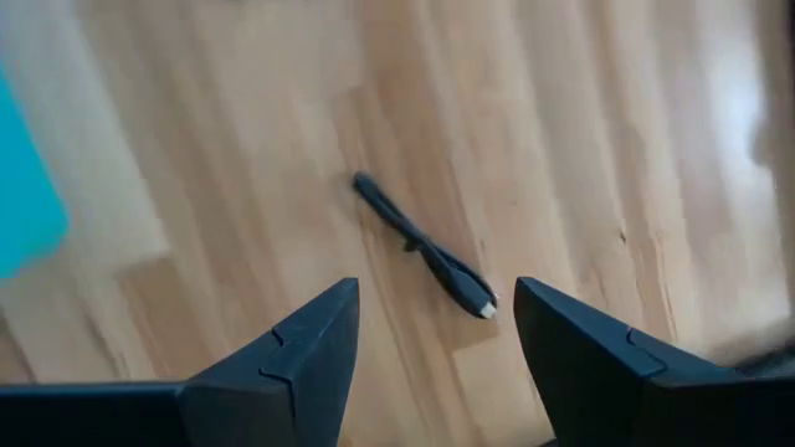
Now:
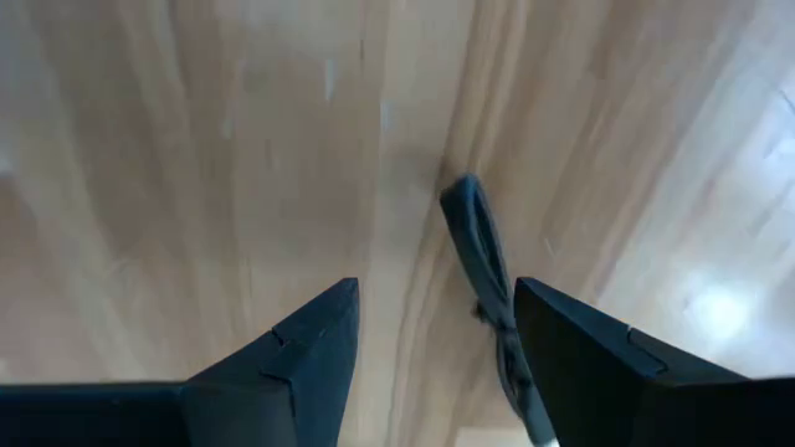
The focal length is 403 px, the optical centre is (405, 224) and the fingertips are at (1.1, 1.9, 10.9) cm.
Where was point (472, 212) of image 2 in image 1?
[376, 195]
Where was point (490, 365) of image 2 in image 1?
[435, 282]
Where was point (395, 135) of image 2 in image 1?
[328, 170]
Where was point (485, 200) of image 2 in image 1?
[377, 185]
